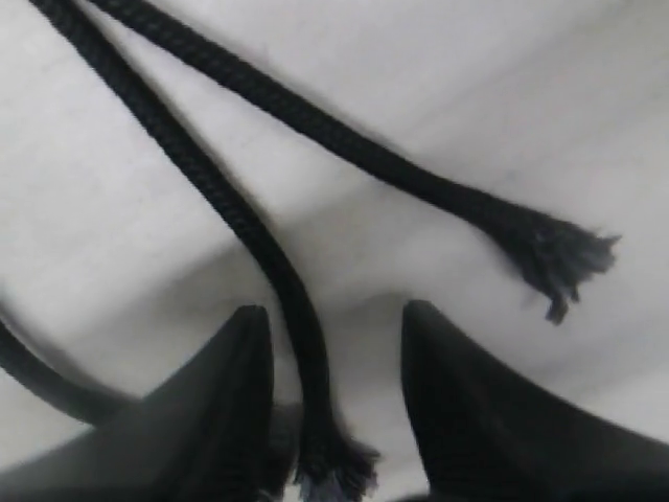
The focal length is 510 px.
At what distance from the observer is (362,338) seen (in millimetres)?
129

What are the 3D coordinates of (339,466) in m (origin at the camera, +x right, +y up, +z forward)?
(0.002, -0.064, 0.138)

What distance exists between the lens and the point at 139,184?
0.380ft

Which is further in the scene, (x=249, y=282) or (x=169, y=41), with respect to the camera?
(x=249, y=282)

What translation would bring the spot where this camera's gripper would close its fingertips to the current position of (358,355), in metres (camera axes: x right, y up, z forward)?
(0.005, 0.000, 0.011)

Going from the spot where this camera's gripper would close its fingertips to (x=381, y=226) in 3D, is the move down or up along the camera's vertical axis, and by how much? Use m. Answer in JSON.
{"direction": "up", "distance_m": 0.032}

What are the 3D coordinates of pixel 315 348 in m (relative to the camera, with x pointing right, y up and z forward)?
(-0.004, -0.030, 0.127)

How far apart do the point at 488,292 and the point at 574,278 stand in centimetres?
2.0

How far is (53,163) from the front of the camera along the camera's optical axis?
11.5 cm

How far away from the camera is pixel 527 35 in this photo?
0.104 m

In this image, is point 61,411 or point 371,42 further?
point 61,411

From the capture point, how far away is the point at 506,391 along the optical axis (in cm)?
7.7

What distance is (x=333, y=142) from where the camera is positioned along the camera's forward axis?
0.110 metres

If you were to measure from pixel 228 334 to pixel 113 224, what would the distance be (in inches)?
1.65

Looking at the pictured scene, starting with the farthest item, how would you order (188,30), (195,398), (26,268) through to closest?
(26,268)
(188,30)
(195,398)

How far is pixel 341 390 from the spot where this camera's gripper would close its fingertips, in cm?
1.8

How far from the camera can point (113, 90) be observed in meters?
0.108

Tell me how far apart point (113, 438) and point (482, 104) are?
9.0cm

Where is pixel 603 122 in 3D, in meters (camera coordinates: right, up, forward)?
(0.057, 0.022, 0.109)

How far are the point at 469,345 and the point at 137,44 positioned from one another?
8.8 cm

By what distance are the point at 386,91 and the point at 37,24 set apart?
0.235 ft

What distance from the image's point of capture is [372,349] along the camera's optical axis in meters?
0.130

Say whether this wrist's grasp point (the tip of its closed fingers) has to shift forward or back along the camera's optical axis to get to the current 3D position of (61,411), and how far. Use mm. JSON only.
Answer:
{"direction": "forward", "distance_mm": 18}

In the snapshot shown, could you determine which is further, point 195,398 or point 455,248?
point 455,248

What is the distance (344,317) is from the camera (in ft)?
0.415

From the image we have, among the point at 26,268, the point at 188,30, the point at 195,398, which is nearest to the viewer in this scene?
the point at 195,398
